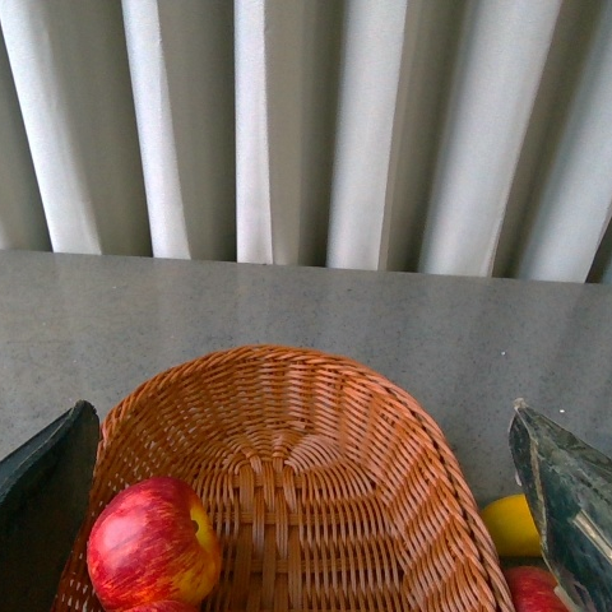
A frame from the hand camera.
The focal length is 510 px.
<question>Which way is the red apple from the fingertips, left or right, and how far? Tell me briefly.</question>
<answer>Probably 5.9cm to the left.</answer>
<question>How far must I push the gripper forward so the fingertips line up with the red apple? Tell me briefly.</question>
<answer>8.0cm along the approach axis.</answer>
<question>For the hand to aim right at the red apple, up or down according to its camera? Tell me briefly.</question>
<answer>Down, in its own frame.</answer>
